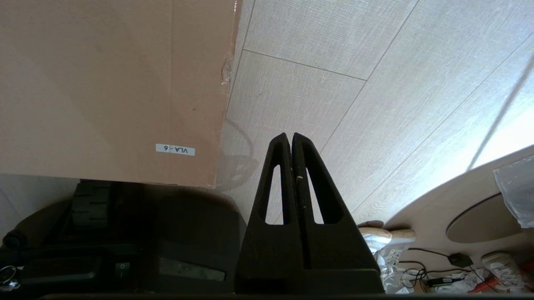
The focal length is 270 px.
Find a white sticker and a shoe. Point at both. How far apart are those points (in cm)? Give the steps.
White sticker: pixel (182, 150), depth ≈ 28.6 cm
Shoe: pixel (497, 261), depth ≈ 111.9 cm
Offset in the image plane ≈ 115.5 cm
Depth offset = 111.9 − 28.6 = 83.3 cm
Distance = √(offset in the image plane² + depth offset²) = √(115.5² + 83.3²) = 142.4 cm
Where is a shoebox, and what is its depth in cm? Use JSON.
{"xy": [115, 70], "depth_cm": 22.4}
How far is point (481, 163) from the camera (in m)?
0.631
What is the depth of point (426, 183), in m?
0.679
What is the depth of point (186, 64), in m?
0.227
